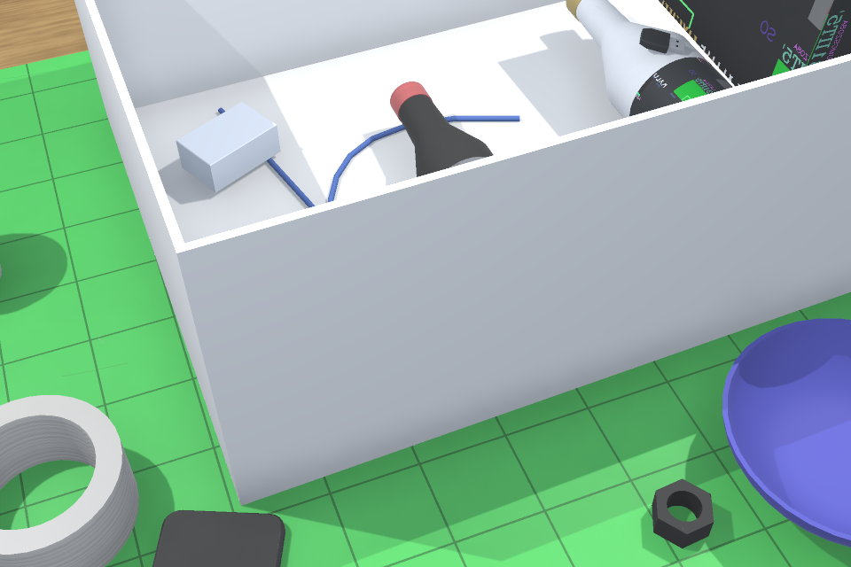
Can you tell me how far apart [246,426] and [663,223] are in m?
0.262

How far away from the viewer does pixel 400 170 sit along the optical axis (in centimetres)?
85.5

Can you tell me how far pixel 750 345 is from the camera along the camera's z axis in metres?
0.683

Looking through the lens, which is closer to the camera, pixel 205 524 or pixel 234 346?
pixel 234 346

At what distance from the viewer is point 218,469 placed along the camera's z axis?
0.677m

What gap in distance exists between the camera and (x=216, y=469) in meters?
0.677

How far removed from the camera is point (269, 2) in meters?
0.888

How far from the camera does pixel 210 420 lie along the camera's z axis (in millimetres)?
702

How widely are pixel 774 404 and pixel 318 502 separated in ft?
0.961

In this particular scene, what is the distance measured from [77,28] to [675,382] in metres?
0.636

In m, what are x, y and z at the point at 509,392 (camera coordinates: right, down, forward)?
(0.053, 0.068, 0.688)

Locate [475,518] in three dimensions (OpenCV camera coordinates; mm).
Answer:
(30, 140, 653)

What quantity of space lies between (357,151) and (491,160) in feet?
1.124

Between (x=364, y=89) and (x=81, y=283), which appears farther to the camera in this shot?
(x=364, y=89)

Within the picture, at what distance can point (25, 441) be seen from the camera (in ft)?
2.169

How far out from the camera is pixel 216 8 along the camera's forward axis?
0.873 m

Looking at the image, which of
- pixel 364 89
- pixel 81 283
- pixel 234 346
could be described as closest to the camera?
pixel 234 346
